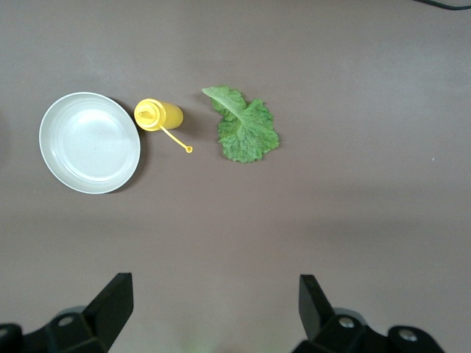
[request] Check the distance from my fingertips to the leaf at (247, 134).
[reply] 40.8 centimetres.
